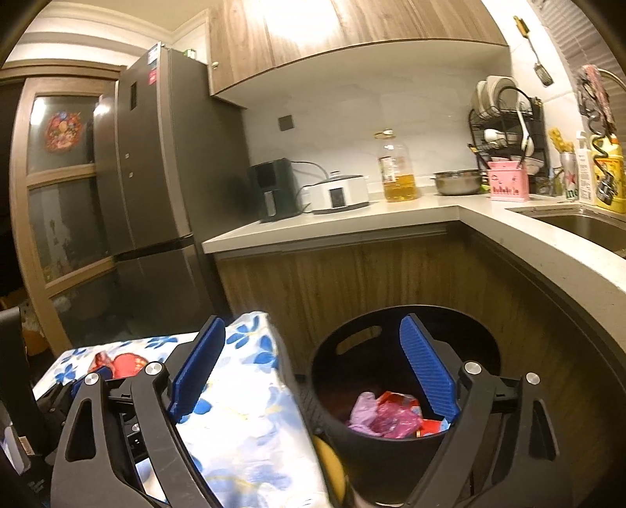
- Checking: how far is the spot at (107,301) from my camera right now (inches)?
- approximately 42.3 inches
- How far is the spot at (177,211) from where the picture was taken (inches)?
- approximately 32.7 inches
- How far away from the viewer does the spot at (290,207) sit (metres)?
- approximately 1.188 metres
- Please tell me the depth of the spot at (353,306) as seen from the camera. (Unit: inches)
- approximately 34.4 inches
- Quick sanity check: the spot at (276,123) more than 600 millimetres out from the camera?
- yes
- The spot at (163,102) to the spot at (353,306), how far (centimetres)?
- approximately 114.0 centimetres
